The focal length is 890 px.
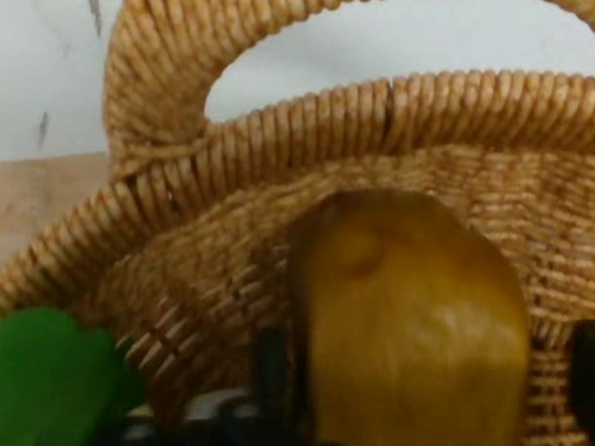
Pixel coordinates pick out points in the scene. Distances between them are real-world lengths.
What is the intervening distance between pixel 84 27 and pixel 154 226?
11.9 centimetres

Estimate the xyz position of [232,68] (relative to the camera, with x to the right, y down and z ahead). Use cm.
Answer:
(-1.9, -4.6, 26.7)

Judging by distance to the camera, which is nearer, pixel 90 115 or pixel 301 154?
pixel 301 154

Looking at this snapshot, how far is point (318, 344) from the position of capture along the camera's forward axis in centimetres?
18.4

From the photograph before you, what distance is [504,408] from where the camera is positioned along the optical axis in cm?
18.4

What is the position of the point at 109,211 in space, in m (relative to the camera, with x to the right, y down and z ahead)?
(-0.036, -0.002, 0.171)

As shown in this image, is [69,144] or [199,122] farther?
[69,144]

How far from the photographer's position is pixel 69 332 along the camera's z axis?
170 millimetres

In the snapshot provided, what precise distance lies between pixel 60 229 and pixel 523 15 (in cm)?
15.7

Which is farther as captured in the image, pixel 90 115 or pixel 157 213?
pixel 90 115

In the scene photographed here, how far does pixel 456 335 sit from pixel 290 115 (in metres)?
0.056

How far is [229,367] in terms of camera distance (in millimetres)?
216

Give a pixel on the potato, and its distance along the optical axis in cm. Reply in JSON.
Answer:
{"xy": [416, 345], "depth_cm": 18.0}

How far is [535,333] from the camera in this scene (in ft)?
0.735

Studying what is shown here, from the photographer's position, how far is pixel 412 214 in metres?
0.192

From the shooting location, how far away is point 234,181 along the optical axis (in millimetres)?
177

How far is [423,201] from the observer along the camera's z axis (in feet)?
0.642

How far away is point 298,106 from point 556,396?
0.106 m
